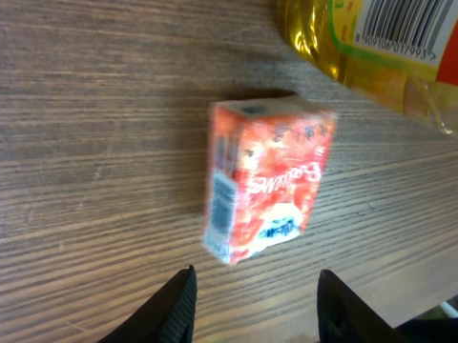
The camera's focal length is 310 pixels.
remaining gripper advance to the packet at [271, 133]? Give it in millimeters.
35 millimeters
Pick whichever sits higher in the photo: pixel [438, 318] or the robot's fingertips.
the robot's fingertips
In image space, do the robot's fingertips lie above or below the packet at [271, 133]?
below
